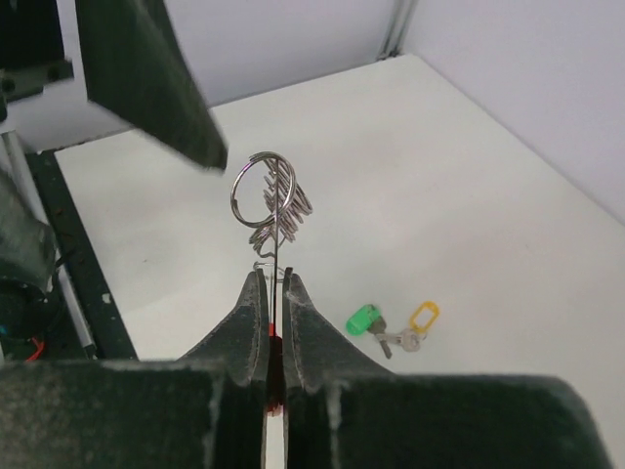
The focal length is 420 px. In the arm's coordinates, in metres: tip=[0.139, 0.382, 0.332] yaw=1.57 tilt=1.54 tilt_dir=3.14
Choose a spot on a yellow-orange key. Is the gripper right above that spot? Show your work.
Yellow-orange key: at (428, 305)
Going straight down, the gripper lands at: (250, 453)
Gap right in the image ≈ 0.213 m
Gap up in the image ≈ 0.167 m
Image right, in the arm's axes = (cos(yaw), sin(yaw)) = (cos(1.57), sin(1.57)) = (0.001, 1.000)
Image up, in the arm's axes = (-sin(yaw), cos(yaw)) = (-1.000, 0.001)
Move = gap right × image right + gap up × image up = 0.213 × (0.001, 1.000) + 0.167 × (-1.000, 0.001) = (-0.167, 0.213) m
Goal = tip + move = (0.139, 0.382) + (-0.167, 0.213) = (-0.028, 0.595) m
Distance to move = √((-0.167)² + 0.213²) = 0.271 m
Lined up (within 0.02 m)? 0.271 ≥ 0.02, so no
